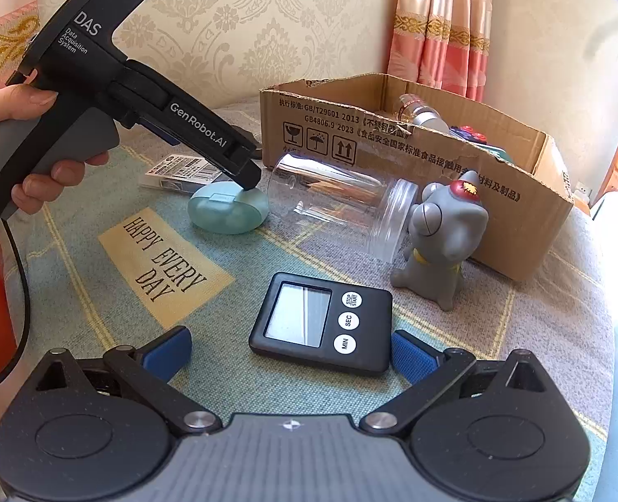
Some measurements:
> Tell me the distance between the spot at column 248, row 148 and the spot at column 475, row 224. Measure in centimeters. Digits only.
12.1
> Tell me the distance between the spot at column 378, row 208 and the spot at column 495, row 408. Measure in centimeters. Digits only.
14.0
> Tell me the distance between the spot at column 229, row 2 and the spot at column 451, row 69. Measure in centimeters. Digits only.
78.4
> What's the z-distance of the spot at column 451, row 69 from the camera (centimeters)? Digits only.
80.8
> How far away does the spot at column 229, row 2 sit from the point where this was shot (centimeters)? Digits only.
34.4
> Estimate the distance between the camera and the spot at column 475, row 224. Measure in centimeters. Digits only.
13.5
